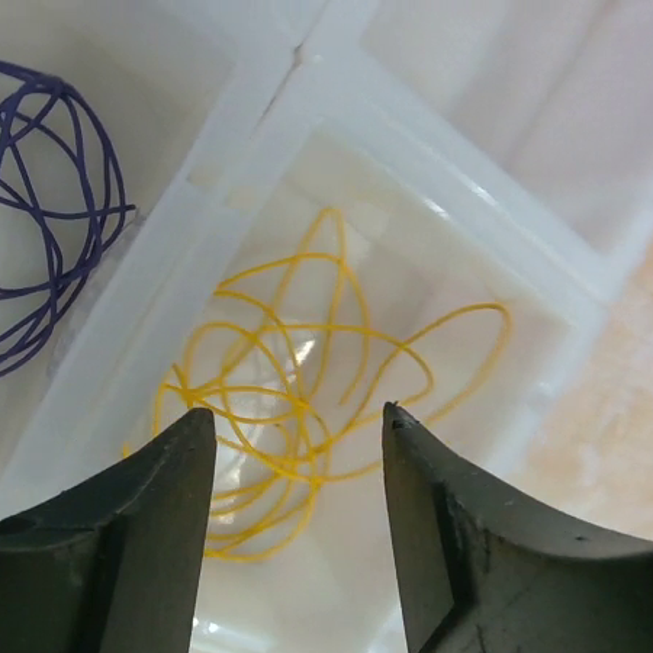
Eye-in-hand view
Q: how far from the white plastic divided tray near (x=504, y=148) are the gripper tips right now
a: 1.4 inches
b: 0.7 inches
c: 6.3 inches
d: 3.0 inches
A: c
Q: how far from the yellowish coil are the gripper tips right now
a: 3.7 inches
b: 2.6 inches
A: a
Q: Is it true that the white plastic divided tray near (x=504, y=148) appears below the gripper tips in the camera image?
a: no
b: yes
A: a
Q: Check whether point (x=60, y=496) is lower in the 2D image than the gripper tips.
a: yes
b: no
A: a
